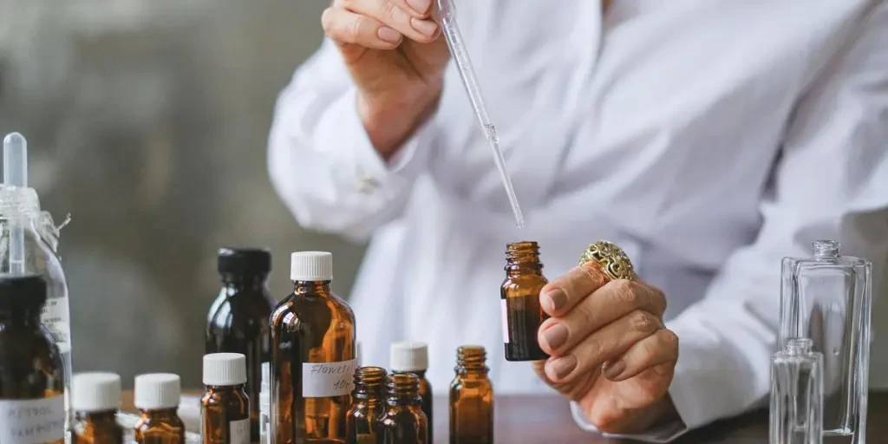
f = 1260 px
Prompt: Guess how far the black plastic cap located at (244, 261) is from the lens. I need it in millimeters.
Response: 657

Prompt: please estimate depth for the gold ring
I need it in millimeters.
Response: 610

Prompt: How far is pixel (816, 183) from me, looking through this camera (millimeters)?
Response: 733

